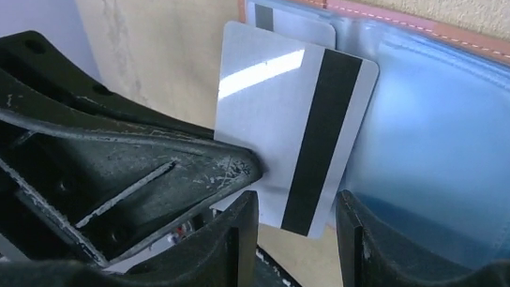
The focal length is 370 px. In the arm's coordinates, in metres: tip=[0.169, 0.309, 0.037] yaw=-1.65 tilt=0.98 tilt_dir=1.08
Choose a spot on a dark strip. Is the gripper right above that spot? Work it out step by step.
Dark strip: pixel (340, 67)
Where the gripper would land: (309, 191)
Error right in the picture: about 0.007 m
Error up in the picture: about 0.052 m
Picture right, in the arm's axes = (cos(yaw), sin(yaw)) = (cos(-1.65), sin(-1.65)) = (-0.079, -0.997)
Picture up, in the arm's axes = (-sin(yaw), cos(yaw)) = (0.997, -0.079)
Move = error right * picture right + error up * picture up = 0.007 * (-0.079, -0.997) + 0.052 * (0.997, -0.079) = (0.051, -0.011) m
New position = tip + move = (0.169, 0.309) + (0.051, -0.011) = (0.220, 0.298) m
Length of the move = sqrt(0.051^2 + (-0.011)^2) = 0.052 m
Lined up (within 0.02 m)? 0.052 >= 0.02, so no
